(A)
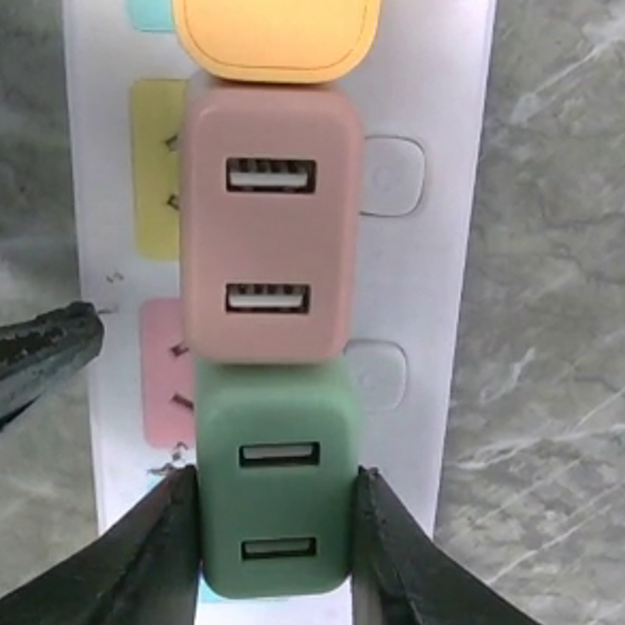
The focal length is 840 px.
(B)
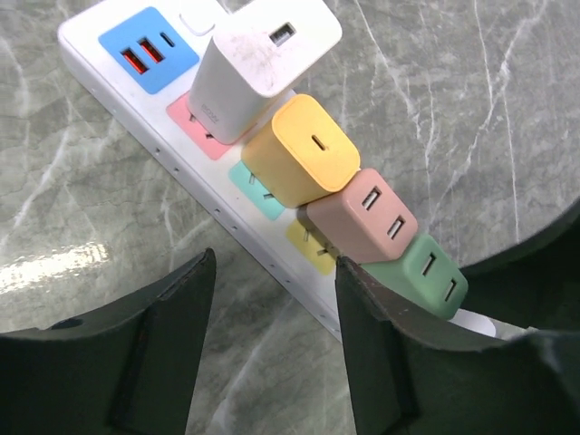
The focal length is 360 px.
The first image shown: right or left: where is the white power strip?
right
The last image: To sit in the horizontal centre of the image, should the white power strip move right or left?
right
